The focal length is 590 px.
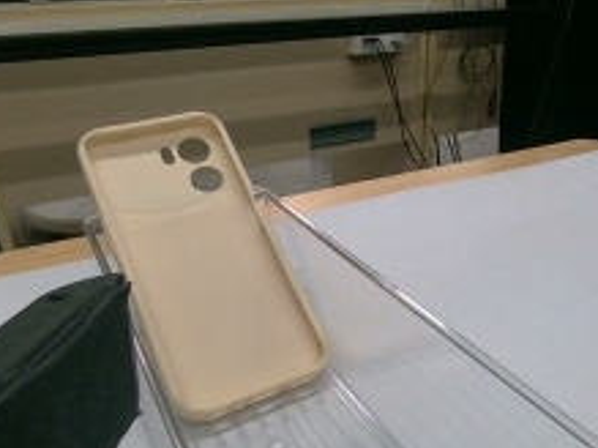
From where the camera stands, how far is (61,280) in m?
0.411

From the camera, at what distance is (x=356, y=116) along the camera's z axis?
5.579 feet

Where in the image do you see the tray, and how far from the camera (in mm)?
(531, 424), 166 mm

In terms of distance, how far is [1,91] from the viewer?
4.340 feet

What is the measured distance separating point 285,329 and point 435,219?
221mm

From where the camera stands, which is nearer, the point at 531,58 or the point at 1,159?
the point at 1,159

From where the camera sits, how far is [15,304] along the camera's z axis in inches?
15.10

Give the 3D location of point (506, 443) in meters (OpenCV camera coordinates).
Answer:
(0.066, 0.070, 0.179)

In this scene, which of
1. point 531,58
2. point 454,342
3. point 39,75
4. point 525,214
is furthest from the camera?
point 531,58

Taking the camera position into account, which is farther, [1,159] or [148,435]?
[1,159]

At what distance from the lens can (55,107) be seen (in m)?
1.380

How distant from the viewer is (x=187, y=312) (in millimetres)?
297

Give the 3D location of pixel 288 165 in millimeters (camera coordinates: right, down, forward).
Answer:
(-27, -162, 1678)

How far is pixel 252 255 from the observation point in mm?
320

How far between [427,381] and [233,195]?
0.165 m

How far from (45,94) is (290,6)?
0.608m

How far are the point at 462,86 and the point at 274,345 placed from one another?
5.490 ft

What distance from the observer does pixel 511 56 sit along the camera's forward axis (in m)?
1.543
